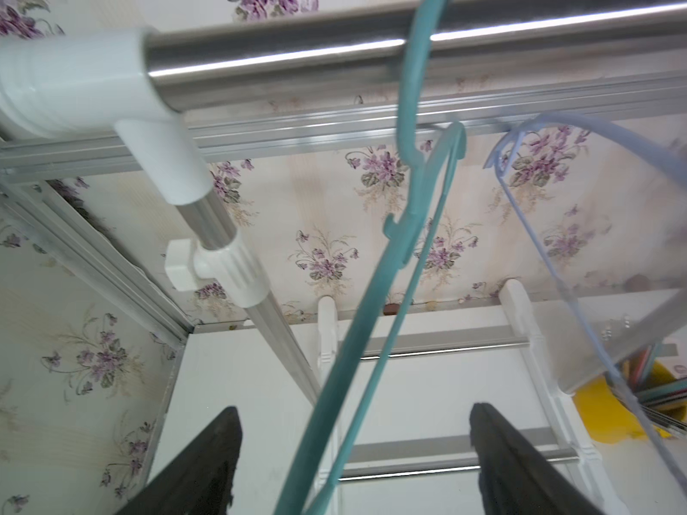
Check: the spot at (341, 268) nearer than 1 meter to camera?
Yes

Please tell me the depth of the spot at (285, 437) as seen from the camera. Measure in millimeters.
~474 millimeters

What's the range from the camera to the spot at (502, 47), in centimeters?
~8.7 centimeters

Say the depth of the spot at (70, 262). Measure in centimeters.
~42.1 centimeters

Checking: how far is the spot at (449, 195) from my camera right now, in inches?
~16.6 inches

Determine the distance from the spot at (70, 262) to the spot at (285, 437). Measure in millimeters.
~391 millimeters

